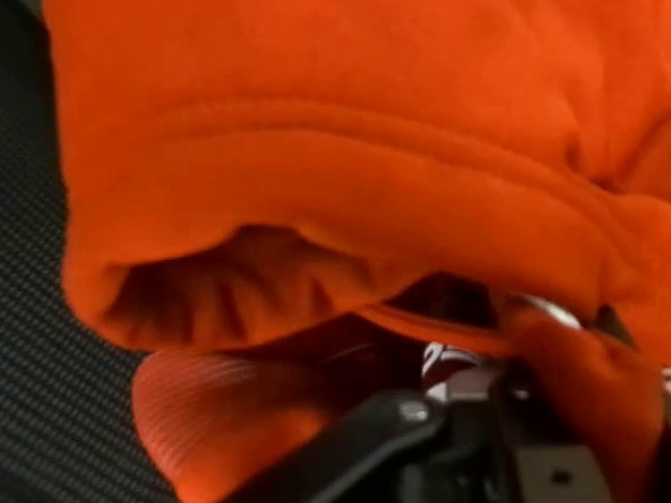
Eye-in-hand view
From the viewpoint of this photo, point x=536, y=27 is 138 mm away.
As far as I can tell, point x=464, y=132 is 130 mm from the camera.
Point x=25, y=455 is at a depth of 394 mm.
From the lens, point x=351, y=394 is about 155 mm away.
